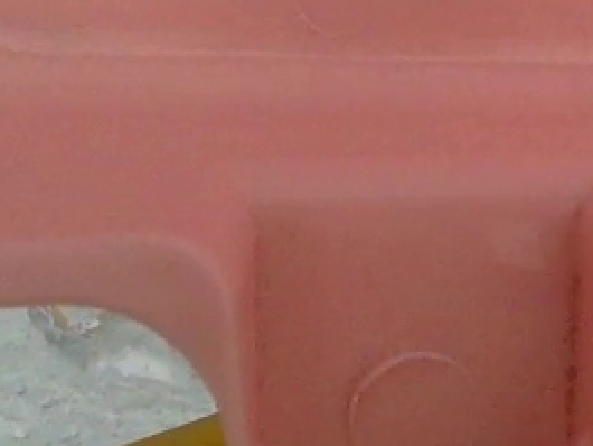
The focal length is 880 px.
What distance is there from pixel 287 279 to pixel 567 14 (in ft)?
0.13

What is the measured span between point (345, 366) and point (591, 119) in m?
0.03

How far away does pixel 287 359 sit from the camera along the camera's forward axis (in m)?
0.06

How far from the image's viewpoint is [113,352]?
281mm

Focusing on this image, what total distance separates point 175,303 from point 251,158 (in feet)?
0.04

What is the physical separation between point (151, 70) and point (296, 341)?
0.03 meters

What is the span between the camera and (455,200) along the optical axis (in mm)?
54

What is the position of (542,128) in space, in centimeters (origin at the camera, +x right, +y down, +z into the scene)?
(1.8, -0.7, 6.2)

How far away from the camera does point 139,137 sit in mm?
64

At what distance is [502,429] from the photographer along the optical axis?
0.191 ft

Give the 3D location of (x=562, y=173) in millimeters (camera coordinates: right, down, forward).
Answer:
(17, -3, 55)

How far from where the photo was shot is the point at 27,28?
0.271 feet

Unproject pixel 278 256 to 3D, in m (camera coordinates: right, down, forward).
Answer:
(-0.001, 0.002, 0.055)

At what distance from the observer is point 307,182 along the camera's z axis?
0.06m

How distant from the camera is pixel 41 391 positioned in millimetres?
281

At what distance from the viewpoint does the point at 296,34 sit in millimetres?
81
